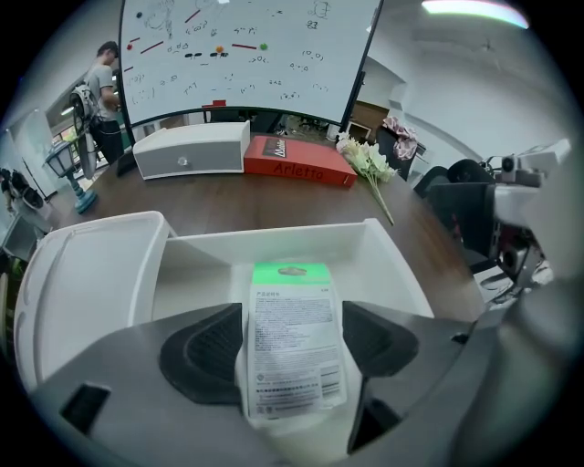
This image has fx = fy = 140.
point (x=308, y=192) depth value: 26.4 centimeters
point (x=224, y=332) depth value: 6.0 centimeters
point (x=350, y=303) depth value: 8.5 centimeters
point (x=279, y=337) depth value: 8.9 centimeters
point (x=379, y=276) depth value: 12.8 centimeters
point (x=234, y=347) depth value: 6.8 centimeters
